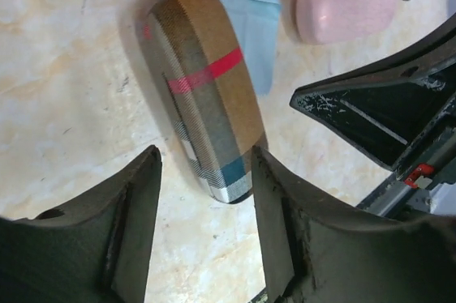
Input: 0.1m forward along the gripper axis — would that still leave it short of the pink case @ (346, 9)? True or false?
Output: True.
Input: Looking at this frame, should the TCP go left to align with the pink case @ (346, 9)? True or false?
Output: False.
